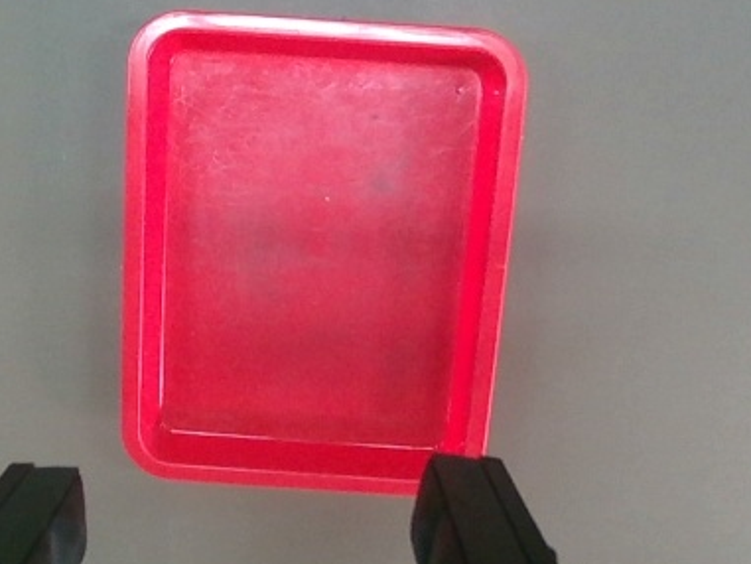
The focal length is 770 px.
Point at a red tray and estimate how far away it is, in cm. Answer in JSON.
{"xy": [320, 166], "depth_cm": 54.4}
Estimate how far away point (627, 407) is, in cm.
57.2
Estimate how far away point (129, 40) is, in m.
0.534
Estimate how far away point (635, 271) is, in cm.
55.3
